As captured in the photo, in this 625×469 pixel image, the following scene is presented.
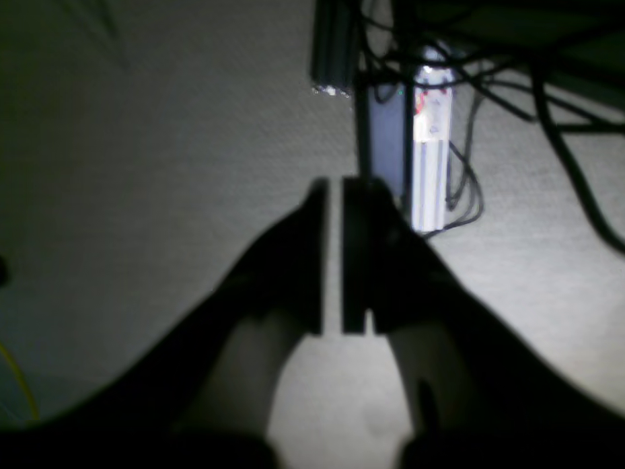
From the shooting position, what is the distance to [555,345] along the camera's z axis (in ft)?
2.84

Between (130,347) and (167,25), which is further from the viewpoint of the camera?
(130,347)

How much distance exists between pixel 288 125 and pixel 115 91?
307 millimetres

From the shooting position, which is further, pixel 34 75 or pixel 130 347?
pixel 130 347

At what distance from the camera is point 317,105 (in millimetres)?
666

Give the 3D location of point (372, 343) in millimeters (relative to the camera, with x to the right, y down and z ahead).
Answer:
(148, 267, 882)

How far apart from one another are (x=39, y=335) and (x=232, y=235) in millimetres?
608

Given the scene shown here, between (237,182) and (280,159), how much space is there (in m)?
0.10

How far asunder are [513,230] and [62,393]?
128.5 cm

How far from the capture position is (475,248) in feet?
2.46

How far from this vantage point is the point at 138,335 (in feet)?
3.23

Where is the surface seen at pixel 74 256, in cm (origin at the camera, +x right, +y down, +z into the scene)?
(-52.8, 4.8, 87.0)

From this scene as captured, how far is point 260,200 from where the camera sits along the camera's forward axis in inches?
30.38

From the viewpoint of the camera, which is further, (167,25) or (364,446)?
(364,446)

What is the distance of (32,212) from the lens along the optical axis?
0.82m

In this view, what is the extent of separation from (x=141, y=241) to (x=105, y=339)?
0.34 meters

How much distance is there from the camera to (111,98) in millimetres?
688

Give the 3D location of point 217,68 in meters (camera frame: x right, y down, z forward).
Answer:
(-0.160, -0.284, 0.646)

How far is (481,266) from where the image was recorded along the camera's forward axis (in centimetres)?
77.3

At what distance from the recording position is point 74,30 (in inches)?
25.05

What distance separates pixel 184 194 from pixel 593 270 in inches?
35.13
